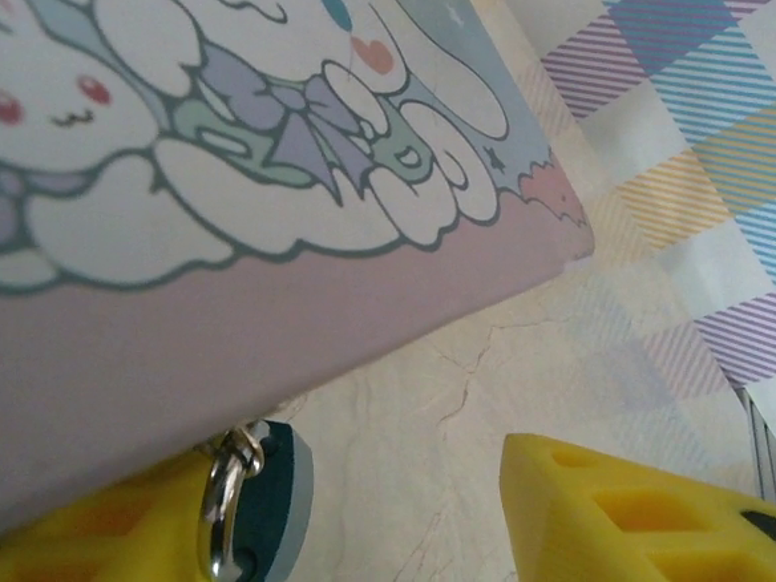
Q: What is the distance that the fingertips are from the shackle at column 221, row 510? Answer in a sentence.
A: I estimate 0.027 m.
